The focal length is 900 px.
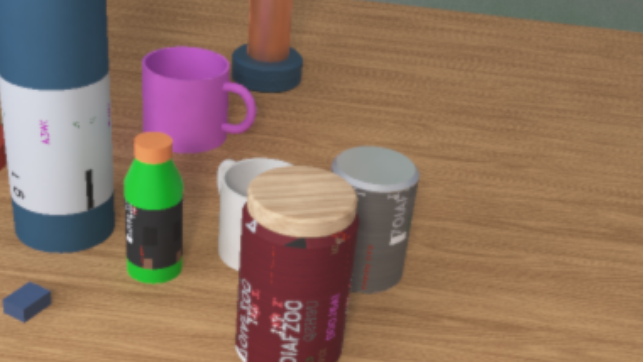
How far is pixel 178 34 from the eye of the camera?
125.4 cm

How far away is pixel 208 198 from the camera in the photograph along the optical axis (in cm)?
88.7

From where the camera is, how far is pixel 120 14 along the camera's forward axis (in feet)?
4.266

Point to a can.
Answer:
(379, 213)

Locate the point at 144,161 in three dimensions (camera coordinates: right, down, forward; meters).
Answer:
(-0.140, -0.015, 0.712)

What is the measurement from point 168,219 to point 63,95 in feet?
0.417

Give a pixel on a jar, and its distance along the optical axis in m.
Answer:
[295,271], 0.614 m

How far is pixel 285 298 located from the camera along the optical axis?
2.054 feet

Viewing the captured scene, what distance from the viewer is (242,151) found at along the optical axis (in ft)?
3.210

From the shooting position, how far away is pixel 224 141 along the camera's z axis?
3.257ft

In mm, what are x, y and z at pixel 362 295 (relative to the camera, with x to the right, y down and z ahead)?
(36, 99, 773)

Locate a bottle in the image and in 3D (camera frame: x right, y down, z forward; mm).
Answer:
(53, 71), at (-208, -84, 702)

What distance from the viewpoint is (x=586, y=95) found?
1.203 m

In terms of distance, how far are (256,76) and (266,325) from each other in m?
0.514

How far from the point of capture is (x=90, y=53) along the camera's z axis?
2.341 feet
